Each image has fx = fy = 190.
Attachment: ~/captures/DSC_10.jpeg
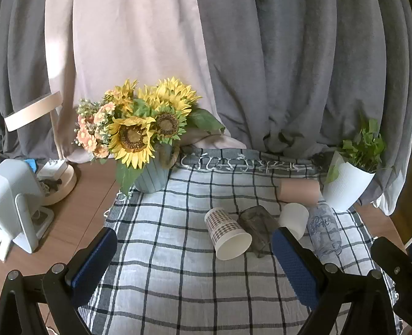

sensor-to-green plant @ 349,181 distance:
14.8 inches
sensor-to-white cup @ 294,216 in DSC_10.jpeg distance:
13.8 inches
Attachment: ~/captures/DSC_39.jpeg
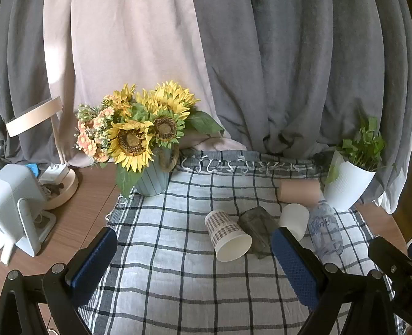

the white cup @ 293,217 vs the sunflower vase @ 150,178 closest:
the white cup
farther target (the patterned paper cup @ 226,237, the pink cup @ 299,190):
the pink cup
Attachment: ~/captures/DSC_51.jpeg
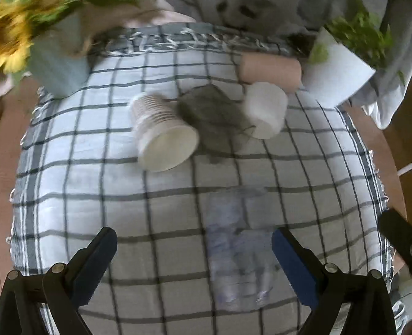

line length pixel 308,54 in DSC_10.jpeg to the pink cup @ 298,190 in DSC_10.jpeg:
13.5 inches
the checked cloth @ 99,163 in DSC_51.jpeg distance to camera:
9.0 inches
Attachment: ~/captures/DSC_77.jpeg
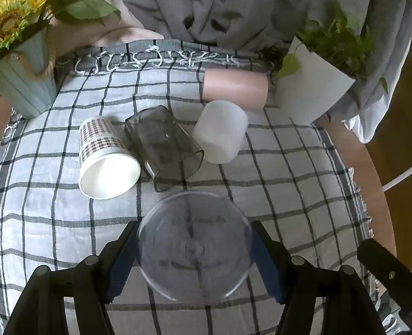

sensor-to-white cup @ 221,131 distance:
8.7 inches
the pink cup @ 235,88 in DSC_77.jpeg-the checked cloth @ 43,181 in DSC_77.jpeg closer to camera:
the checked cloth
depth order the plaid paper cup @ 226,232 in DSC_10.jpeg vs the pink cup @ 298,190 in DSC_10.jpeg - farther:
the pink cup
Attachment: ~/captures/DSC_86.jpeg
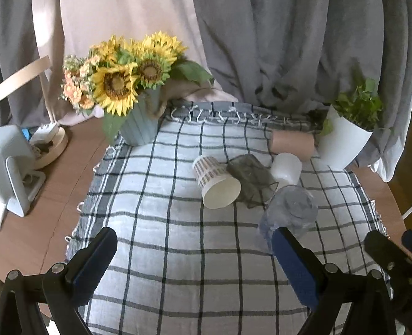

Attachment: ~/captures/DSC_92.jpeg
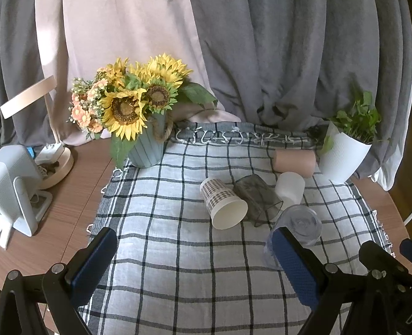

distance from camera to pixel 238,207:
12.9 inches
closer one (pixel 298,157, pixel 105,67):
pixel 105,67
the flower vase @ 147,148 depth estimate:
16.9 inches
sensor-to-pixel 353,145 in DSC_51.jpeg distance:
12.2 inches
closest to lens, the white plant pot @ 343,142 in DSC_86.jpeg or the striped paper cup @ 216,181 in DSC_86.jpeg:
the striped paper cup
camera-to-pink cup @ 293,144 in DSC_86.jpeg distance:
16.5 inches
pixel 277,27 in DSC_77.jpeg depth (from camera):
14.1 inches
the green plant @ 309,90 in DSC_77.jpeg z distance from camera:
10.9 inches
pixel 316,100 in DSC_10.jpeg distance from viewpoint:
15.7 inches
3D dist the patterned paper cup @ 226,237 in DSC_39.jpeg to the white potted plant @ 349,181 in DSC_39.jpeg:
13.7 inches
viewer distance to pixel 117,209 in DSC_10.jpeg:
16.3 inches
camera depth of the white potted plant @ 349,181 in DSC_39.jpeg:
14.7 inches
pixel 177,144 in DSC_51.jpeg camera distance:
8.4 inches
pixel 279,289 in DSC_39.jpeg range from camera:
10.8 inches
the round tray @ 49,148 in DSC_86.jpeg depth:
15.8 inches
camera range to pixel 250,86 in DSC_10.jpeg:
17.0 inches
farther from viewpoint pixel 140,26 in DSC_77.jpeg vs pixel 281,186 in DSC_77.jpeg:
pixel 140,26 in DSC_77.jpeg
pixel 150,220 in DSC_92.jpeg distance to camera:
13.9 inches
